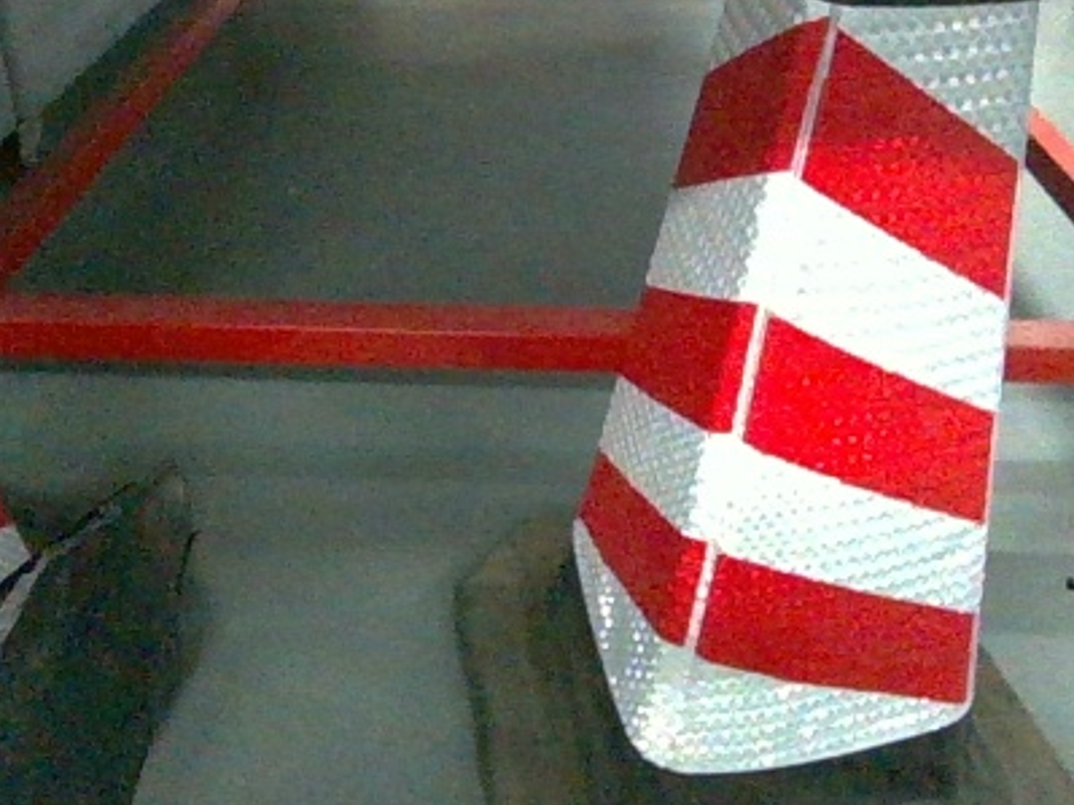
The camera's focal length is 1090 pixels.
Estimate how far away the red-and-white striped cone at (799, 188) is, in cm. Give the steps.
Physical span: about 16.2 cm
Edge pixels: (676, 176), (1013, 209)
Apparent span = sqrt((1013 - 676)^2 + (209 - 176)^2) = 339 px
Distance from the camera = focal length * physical span / apparent span = 1090 * 16.2 / 339 = 52.1 cm
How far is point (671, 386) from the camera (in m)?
0.572
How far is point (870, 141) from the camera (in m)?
0.457
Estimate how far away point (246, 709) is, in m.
0.732
